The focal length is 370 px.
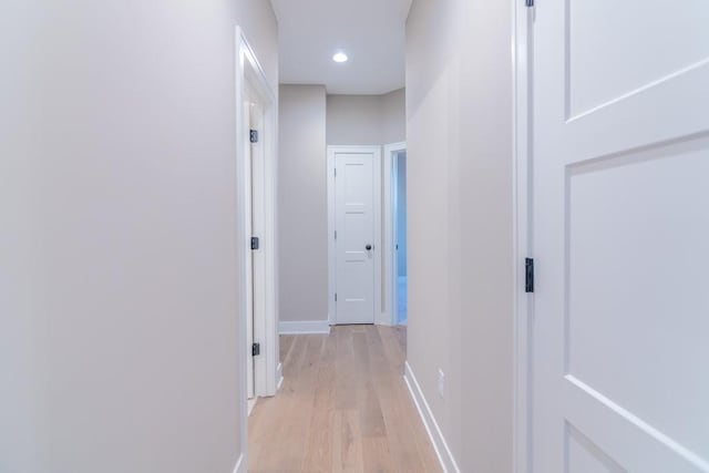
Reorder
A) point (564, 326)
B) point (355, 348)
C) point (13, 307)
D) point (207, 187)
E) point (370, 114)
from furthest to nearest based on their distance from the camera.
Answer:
point (370, 114)
point (355, 348)
point (207, 187)
point (564, 326)
point (13, 307)

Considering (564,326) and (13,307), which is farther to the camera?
(564,326)

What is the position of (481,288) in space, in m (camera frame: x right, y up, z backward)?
(0.47, -0.19, -1.38)

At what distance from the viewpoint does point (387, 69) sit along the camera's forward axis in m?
3.91

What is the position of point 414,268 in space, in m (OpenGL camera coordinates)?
(0.43, -0.23, -2.63)

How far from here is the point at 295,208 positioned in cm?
430

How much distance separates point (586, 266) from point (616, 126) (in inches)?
11.7

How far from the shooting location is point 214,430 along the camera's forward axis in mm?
1441

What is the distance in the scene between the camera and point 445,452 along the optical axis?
1.81 metres

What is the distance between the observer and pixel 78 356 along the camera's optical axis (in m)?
0.70

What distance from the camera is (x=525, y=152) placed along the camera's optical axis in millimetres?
1046

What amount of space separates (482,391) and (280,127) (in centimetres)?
362

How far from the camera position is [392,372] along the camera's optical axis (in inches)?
123

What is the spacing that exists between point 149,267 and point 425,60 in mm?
1986

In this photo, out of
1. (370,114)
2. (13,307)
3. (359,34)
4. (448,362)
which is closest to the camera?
(13,307)

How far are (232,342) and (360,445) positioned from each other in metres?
0.97

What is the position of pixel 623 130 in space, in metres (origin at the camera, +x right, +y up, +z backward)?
(0.51, 0.20, -0.71)

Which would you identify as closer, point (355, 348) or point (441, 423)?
point (441, 423)

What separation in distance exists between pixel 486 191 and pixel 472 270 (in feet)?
1.10

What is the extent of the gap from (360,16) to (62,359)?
3.02 m

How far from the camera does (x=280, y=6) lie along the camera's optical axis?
2.74 meters

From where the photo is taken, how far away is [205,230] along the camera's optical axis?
1.39 meters

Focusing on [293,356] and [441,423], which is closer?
[441,423]
